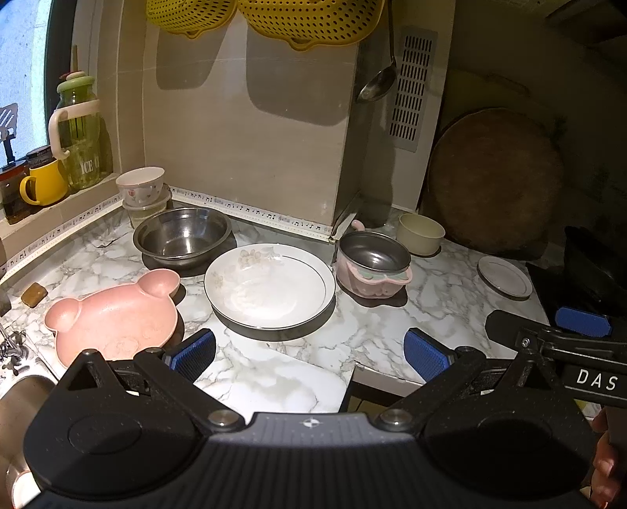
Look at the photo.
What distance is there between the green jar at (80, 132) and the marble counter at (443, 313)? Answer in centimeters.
79.1 centimeters

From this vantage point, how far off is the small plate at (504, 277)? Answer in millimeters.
576 millimeters

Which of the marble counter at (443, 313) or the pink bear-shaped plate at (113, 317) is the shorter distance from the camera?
the pink bear-shaped plate

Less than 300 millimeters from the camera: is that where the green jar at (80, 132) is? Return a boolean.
false

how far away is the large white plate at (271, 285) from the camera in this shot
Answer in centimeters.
47.4 centimeters

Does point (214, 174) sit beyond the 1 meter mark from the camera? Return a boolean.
false

